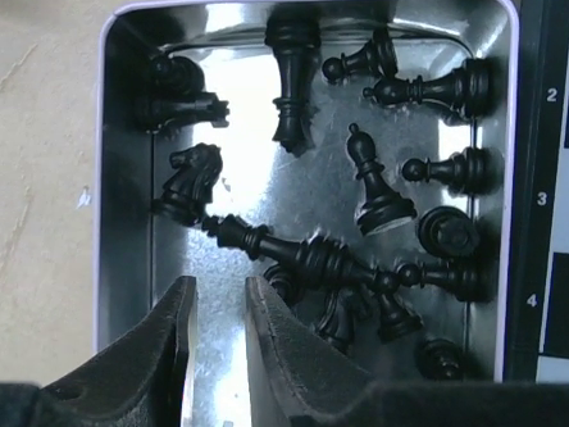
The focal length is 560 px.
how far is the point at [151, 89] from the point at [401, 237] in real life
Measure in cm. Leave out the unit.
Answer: 10.0
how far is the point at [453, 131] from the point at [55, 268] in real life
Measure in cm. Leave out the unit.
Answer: 15.7
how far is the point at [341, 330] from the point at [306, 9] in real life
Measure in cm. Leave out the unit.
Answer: 10.4
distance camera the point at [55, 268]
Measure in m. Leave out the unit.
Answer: 0.215
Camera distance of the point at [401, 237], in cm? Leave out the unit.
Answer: 19.6
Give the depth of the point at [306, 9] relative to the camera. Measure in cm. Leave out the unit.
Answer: 16.6
